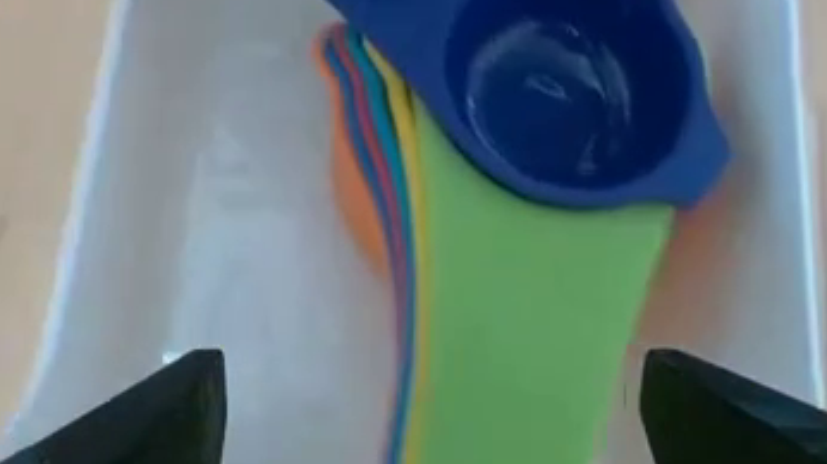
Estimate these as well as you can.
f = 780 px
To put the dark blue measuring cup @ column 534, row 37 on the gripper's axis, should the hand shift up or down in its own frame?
up
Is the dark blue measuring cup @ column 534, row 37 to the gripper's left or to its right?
right
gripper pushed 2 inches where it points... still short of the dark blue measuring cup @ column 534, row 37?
yes
